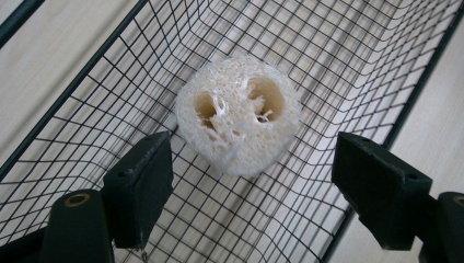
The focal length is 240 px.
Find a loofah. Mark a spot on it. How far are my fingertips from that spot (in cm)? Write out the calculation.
Where the fingertips would meet: at (252, 147), depth ≈ 11.4 cm
Loofah: at (238, 115), depth ≈ 11.3 cm
Ahead = object depth - fingertip depth = 11.3 - 11.4 = -0.1 cm
Right of the fingertips ≈ -0.7 cm
Down from the fingertips ≈ -1.5 cm
Total distance = √(ahead² + right² + down²) = √((-0.1)² + (-0.7)² + (-1.5)²) = 1.7 cm
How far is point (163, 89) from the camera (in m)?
0.194
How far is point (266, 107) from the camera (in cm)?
11.7
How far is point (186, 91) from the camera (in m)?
0.117
